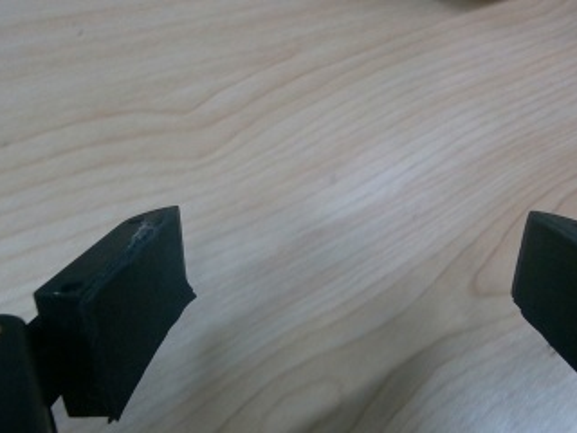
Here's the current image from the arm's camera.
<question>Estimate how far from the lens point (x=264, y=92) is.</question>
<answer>About 16.8 centimetres</answer>
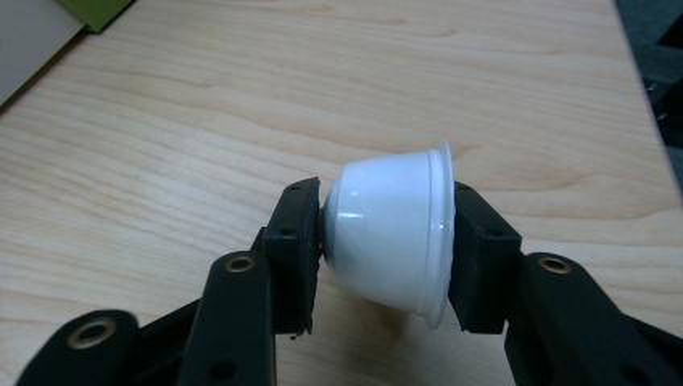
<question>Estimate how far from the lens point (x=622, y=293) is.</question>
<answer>About 12.8 centimetres</answer>
